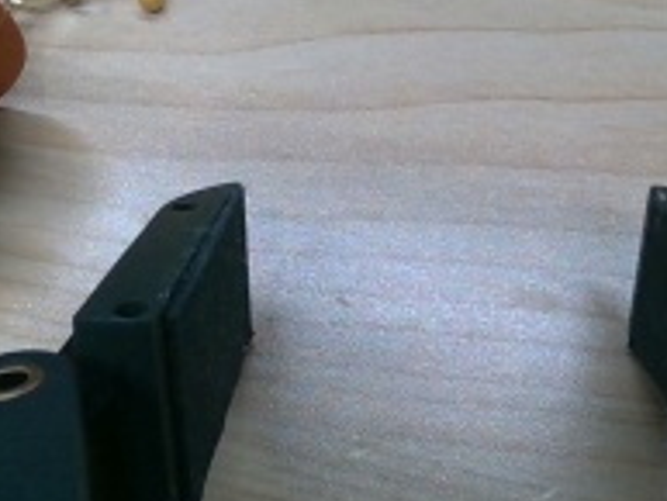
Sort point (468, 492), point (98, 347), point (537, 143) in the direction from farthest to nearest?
point (537, 143), point (468, 492), point (98, 347)

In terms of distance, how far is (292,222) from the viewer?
118mm

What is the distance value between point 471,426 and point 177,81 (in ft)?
0.250

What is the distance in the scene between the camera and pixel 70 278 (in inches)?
4.55

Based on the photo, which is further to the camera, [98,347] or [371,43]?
[371,43]

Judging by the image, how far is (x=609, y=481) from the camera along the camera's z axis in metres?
0.099

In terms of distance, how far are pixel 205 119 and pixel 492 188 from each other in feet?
0.162

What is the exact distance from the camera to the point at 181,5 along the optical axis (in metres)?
0.139

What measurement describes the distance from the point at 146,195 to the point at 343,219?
0.104 feet

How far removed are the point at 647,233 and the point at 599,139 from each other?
3.8 centimetres

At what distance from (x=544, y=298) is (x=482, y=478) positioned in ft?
0.091

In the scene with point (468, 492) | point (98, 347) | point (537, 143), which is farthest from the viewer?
point (537, 143)

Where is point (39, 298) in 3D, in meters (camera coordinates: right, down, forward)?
(-0.043, 0.007, 0.114)

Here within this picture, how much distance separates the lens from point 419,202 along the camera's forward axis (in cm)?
11.9

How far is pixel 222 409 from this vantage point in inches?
3.36

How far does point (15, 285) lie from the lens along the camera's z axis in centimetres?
11.6

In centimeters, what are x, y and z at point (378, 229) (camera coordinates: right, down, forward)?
(0.7, -0.3, 11.7)

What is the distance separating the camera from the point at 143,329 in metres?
0.066

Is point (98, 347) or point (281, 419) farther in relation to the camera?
point (281, 419)

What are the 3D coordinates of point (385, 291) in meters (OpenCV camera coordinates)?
(0.008, 0.006, 0.112)

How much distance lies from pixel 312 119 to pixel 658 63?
0.062 meters

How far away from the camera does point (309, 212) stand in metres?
0.119
